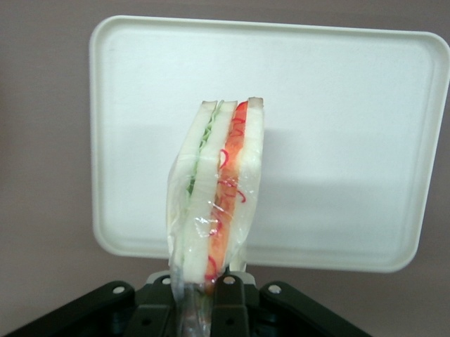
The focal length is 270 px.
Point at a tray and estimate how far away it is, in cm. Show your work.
Position in the image: (337, 126)
Edges: (258, 263), (271, 24)
Size in the image = √((271 − 258)² + (263 − 24)²) = 239 px
Physical size ≈ 27.2 cm
Depth = focal length × physical size ÷ size in the image = 270 × 27.2 ÷ 239 = 30.7 cm
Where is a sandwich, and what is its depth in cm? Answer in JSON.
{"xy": [219, 189], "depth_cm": 12.9}
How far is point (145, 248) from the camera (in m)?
0.33
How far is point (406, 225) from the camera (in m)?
0.32
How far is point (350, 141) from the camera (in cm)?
30.7
